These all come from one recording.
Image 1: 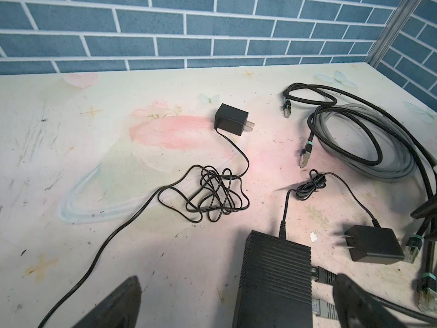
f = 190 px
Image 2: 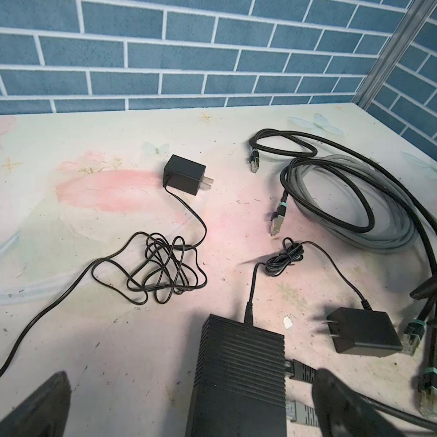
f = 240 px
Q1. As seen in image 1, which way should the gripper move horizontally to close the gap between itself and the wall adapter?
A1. right

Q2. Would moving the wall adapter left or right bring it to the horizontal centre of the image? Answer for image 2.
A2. left

